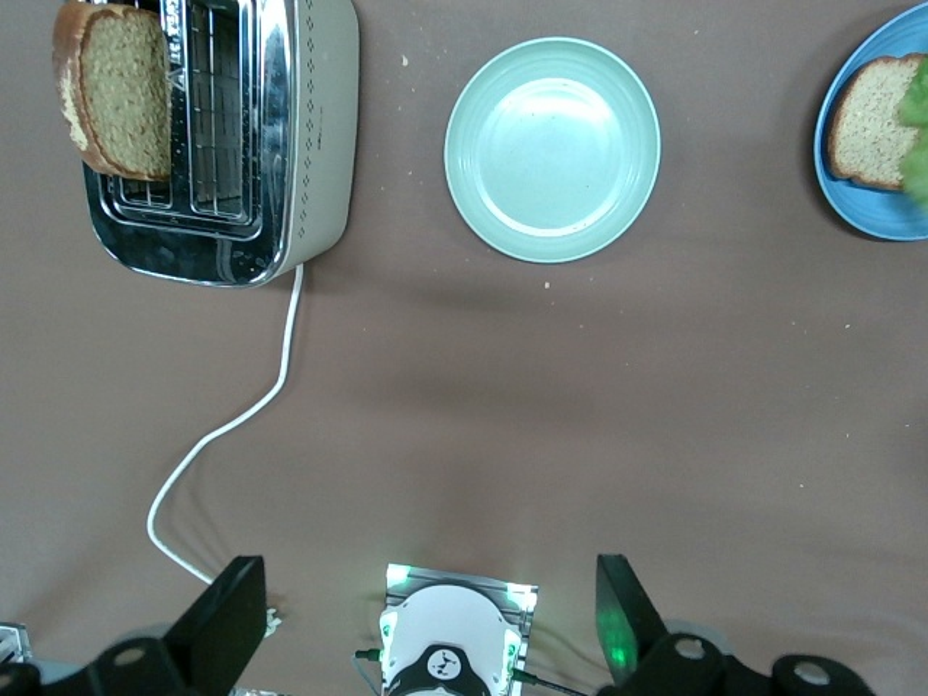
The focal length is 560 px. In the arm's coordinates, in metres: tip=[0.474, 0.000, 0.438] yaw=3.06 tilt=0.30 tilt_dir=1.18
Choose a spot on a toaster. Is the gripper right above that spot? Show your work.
Toaster: pixel (253, 202)
Going straight down, the gripper lands at: (498, 255)
Error right in the picture: about -0.167 m
Error up in the picture: about 0.075 m
Picture right, in the arm's axes = (cos(yaw), sin(yaw)) = (cos(3.06), sin(3.06)) = (-0.997, 0.082)
Picture up, in the arm's axes = (-sin(yaw), cos(yaw)) = (-0.082, -0.997)
Move = error right * picture right + error up * picture up = -0.167 * (-0.997, 0.082) + 0.075 * (-0.082, -0.997) = (0.160, -0.088) m
Target = tip + move = (0.474, 0.000) + (0.160, -0.088) = (0.634, -0.088) m
Distance to move = sqrt(0.160^2 + (-0.088)^2) = 0.183 m
Lined up (within 0.02 m)? 0.183 >= 0.02, so no
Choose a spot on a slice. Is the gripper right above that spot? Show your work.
Slice: pixel (110, 50)
Going straight down, the gripper lands at: (498, 255)
Error right in the picture: about -0.233 m
Error up in the picture: about 0.171 m
Picture right, in the arm's axes = (cos(yaw), sin(yaw)) = (cos(3.06), sin(3.06)) = (-0.997, 0.082)
Picture up, in the arm's axes = (-sin(yaw), cos(yaw)) = (-0.082, -0.997)
Move = error right * picture right + error up * picture up = -0.233 * (-0.997, 0.082) + 0.171 * (-0.082, -0.997) = (0.218, -0.190) m
Target = tip + move = (0.474, 0.000) + (0.218, -0.190) = (0.692, -0.190) m
Distance to move = sqrt(0.218^2 + (-0.190)^2) = 0.289 m
Lined up (within 0.02 m)? 0.289 >= 0.02, so no
